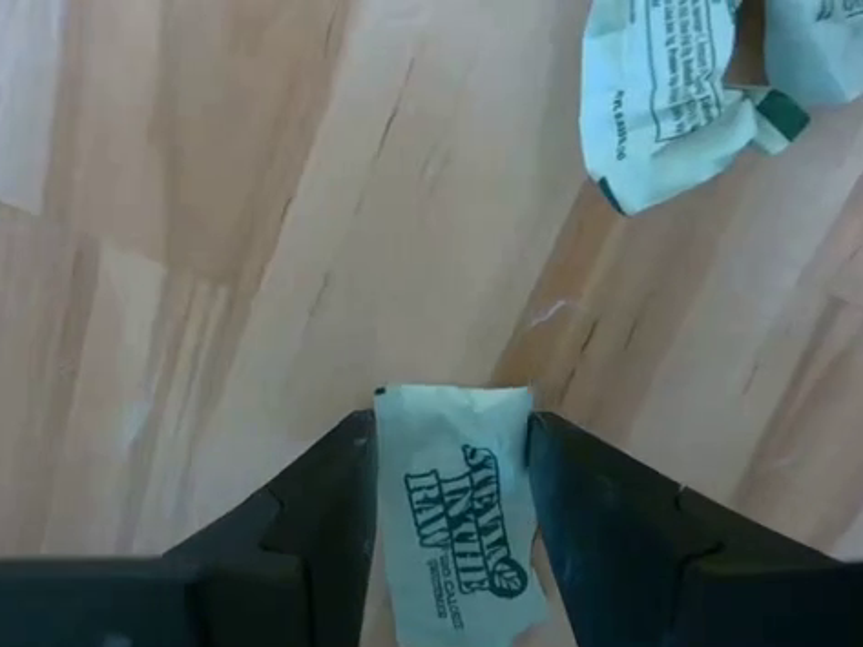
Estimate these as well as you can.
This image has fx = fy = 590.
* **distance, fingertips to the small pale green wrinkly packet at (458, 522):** 16 millimetres.
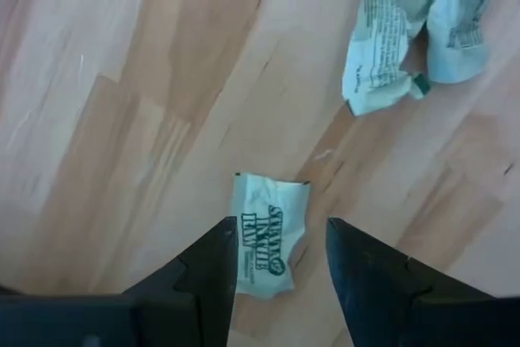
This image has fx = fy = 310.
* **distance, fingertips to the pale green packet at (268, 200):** 23 millimetres.
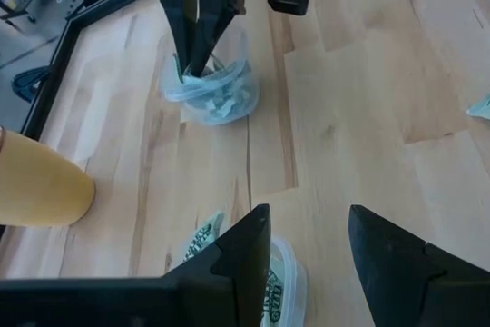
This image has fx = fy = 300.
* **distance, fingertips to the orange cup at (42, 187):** 297 millimetres.
